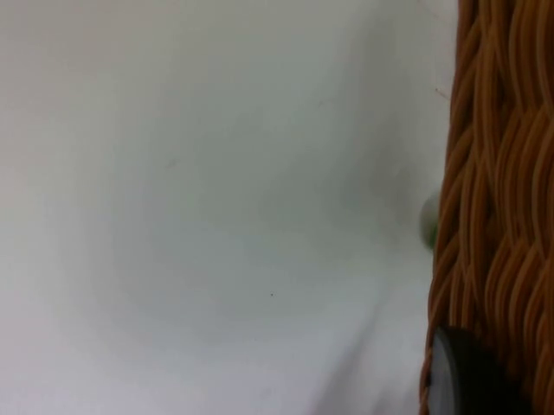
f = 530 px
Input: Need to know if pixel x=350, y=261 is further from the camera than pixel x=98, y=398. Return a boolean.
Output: True
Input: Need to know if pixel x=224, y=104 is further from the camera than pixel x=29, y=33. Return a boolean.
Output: True
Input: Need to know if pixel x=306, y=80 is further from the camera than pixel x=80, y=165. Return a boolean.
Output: True
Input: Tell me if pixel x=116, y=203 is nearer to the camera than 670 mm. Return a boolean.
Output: True
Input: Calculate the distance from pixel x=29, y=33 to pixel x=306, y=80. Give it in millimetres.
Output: 162
